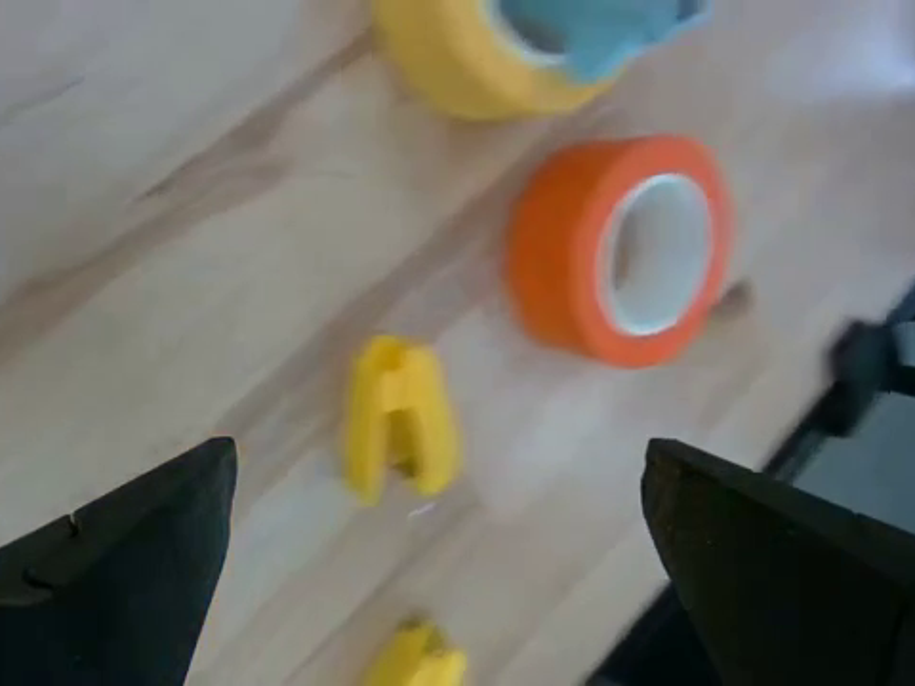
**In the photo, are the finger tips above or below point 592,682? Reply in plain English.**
In the photo, the finger tips are above point 592,682.

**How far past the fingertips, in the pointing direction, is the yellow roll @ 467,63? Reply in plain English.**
The yellow roll @ 467,63: 41 mm.

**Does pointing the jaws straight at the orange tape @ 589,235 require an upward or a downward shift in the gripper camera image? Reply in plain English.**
I'd say up.

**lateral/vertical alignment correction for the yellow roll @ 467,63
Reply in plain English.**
Roughly 8 mm to the right and 67 mm up.

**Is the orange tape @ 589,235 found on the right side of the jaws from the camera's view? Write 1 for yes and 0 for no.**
1

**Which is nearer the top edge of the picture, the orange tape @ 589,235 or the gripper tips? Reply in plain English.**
The orange tape @ 589,235 is nearer the top of the picture than the gripper tips.

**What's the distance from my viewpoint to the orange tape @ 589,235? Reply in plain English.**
148 mm.

